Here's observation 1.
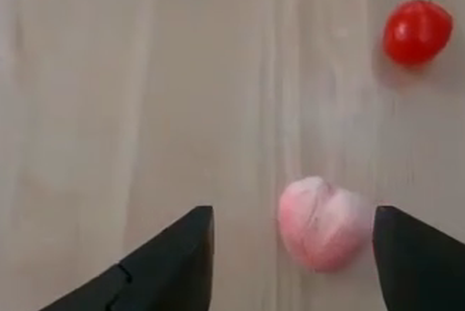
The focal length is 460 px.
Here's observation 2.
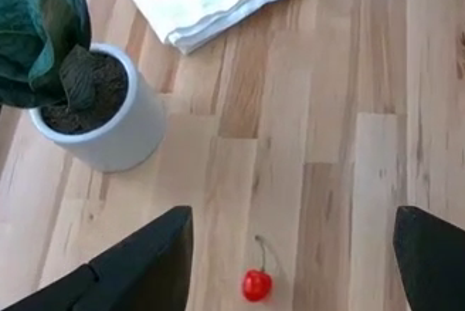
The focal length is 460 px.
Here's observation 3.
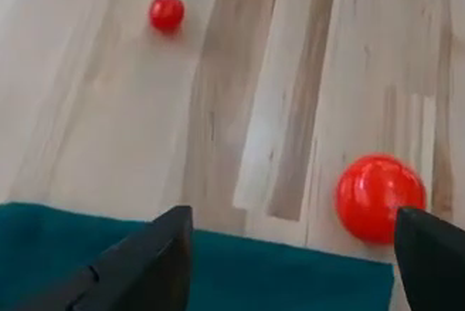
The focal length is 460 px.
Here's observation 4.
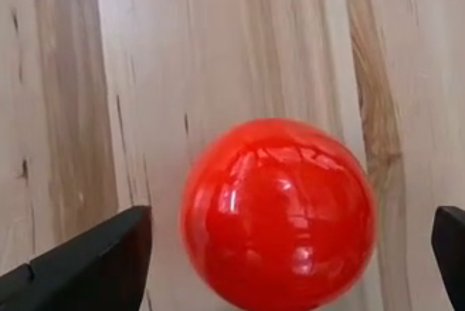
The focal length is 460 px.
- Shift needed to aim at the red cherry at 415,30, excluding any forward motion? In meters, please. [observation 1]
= 0.047 to the right, then 0.039 up
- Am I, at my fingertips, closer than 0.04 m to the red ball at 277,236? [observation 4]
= yes
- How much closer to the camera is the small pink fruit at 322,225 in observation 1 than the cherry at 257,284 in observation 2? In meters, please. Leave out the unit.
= 0.215
